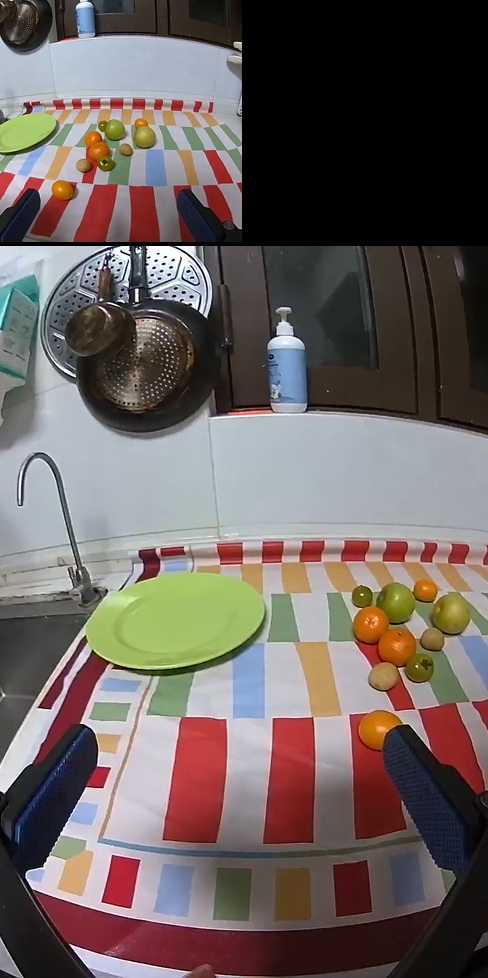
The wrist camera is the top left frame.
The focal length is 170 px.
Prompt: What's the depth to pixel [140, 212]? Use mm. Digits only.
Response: 226

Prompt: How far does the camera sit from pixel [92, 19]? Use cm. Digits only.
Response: 47.9

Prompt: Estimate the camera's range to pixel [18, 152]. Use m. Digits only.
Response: 0.351

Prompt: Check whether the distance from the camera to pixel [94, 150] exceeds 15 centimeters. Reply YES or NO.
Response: YES

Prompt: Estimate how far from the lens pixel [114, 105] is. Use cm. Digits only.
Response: 56.8

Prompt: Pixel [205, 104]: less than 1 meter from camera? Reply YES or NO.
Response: YES

